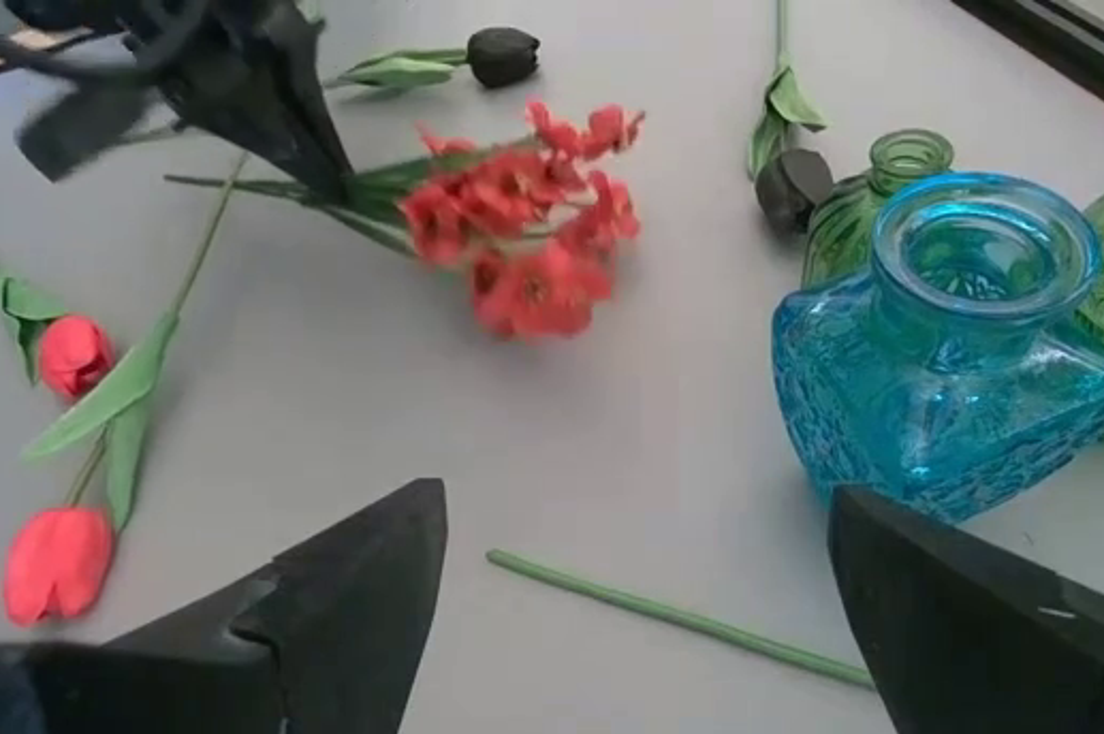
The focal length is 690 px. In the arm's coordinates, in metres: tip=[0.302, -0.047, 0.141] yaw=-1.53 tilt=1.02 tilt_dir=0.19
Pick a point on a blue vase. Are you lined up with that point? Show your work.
Blue vase: at (949, 387)
Where the gripper would land, going straight down: (716, 712)
Error right in the picture ≈ 0.068 m
Error up in the picture ≈ 0.048 m
Picture right, in the arm's axes = (cos(yaw), sin(yaw)) = (cos(-1.53), sin(-1.53)) = (0.041, -0.999)
Picture up, in the arm's axes = (-sin(yaw), cos(yaw)) = (0.999, 0.041)
Move = error right × picture right + error up × picture up = 0.068 × (0.041, -0.999) + 0.048 × (0.999, 0.041) = (0.051, -0.066) m
Target = tip + move = (0.302, -0.047) + (0.051, -0.066) = (0.353, -0.113) m
Length of the move = √(0.051² + (-0.066)²) = 0.083 m
Lined up (within 0.02 m)? 0.083 ≥ 0.02, so no
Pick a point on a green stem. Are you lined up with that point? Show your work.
Green stem: at (797, 658)
Where the gripper would land, going straight down: (716, 712)
Error right in the picture ≈ 0.029 m
Error up in the picture ≈ 0.016 m
Picture right, in the arm's axes = (cos(yaw), sin(yaw)) = (cos(-1.53), sin(-1.53)) = (0.041, -0.999)
Picture up, in the arm's axes = (-sin(yaw), cos(yaw)) = (0.999, 0.041)
Move = error right × picture right + error up × picture up = 0.029 × (0.041, -0.999) + 0.016 × (0.999, 0.041) = (0.017, -0.028) m
Target = tip + move = (0.302, -0.047) + (0.017, -0.028) = (0.319, -0.075) m
Length of the move = √(0.017² + (-0.028)²) = 0.033 m
Lined up (within 0.02 m)? 0.033 ≥ 0.02, so no
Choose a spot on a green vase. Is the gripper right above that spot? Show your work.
Green vase: at (910, 152)
Where the gripper would land, going straight down: (716, 712)
Error right in the picture ≈ 0.092 m
Error up in the picture ≈ 0.159 m
Picture right, in the arm's axes = (cos(yaw), sin(yaw)) = (cos(-1.53), sin(-1.53)) = (0.041, -0.999)
Picture up, in the arm's axes = (-sin(yaw), cos(yaw)) = (0.999, 0.041)
Move = error right × picture right + error up × picture up = 0.092 × (0.041, -0.999) + 0.159 × (0.999, 0.041) = (0.163, -0.085) m
Target = tip + move = (0.302, -0.047) + (0.163, -0.085) = (0.465, -0.132) m
Length of the move = √(0.163² + (-0.085)²) = 0.184 m
Lined up (within 0.02 m)? 0.184 ≥ 0.02, so no
